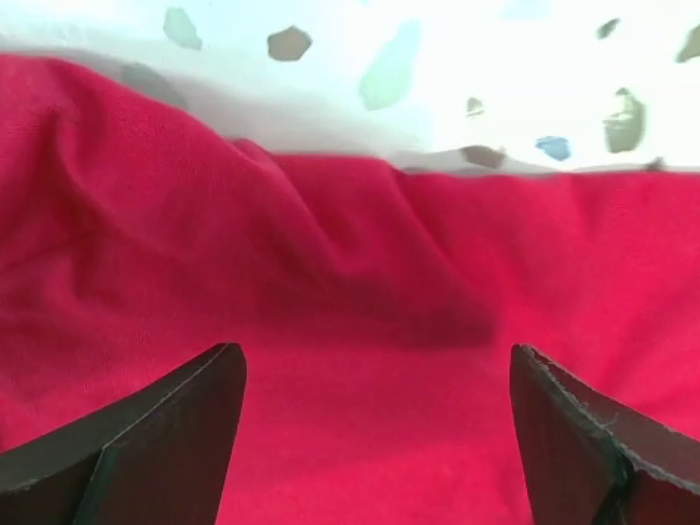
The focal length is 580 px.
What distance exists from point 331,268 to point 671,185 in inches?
3.97

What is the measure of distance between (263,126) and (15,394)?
0.102 metres

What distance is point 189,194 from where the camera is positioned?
0.147 m

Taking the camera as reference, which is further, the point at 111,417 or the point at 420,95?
the point at 420,95

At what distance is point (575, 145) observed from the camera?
0.155 metres

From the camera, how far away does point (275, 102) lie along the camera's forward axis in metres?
0.145

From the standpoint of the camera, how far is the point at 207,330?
0.166m

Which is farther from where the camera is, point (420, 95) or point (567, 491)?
point (420, 95)

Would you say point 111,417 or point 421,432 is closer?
point 111,417

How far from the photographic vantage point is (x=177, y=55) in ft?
0.455

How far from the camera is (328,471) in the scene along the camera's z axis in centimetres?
18.6

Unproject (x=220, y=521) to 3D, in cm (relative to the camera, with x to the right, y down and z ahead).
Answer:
(-4.2, 8.4, 19.2)

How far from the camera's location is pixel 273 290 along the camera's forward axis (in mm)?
162

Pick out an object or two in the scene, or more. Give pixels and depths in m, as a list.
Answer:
- red cloth [368,462]: 0.186 m

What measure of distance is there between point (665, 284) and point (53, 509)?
0.552 feet

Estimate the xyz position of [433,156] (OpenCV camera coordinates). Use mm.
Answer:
(23, -29, 154)

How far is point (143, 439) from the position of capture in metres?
0.093
